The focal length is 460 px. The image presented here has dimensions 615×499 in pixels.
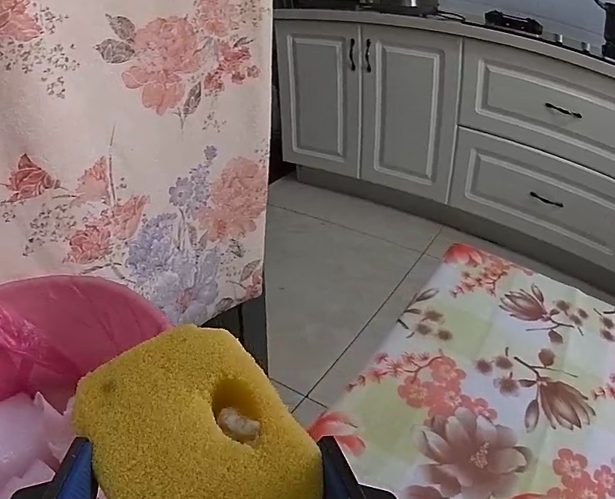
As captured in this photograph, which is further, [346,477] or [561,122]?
[561,122]

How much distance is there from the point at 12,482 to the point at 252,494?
27.1cm

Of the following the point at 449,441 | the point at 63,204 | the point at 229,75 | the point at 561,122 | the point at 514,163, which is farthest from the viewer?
the point at 514,163

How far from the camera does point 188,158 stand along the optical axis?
1.737ft

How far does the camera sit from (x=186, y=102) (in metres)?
0.502

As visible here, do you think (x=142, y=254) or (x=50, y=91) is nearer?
(x=50, y=91)

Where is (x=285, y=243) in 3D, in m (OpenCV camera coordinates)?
(-0.078, -0.023, 1.671)

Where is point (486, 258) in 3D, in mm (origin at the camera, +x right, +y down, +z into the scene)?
(192, 2, 471)

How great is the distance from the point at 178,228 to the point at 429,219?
1.440 m

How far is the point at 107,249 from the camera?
44.2 centimetres

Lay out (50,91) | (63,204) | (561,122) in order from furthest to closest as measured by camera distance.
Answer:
(561,122) → (63,204) → (50,91)

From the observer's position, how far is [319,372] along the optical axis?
1140mm

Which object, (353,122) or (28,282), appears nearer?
(28,282)

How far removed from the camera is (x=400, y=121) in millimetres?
1693

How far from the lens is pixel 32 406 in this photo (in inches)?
12.19

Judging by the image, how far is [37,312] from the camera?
0.997ft

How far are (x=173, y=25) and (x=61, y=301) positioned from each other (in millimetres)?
324

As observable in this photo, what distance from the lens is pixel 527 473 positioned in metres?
0.257

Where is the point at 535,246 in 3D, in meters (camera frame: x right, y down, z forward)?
(0.856, -0.045, 1.590)

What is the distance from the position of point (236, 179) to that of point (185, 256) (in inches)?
5.02

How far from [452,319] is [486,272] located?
0.307ft

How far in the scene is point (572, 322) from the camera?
15.27 inches

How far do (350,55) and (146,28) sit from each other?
4.523 ft
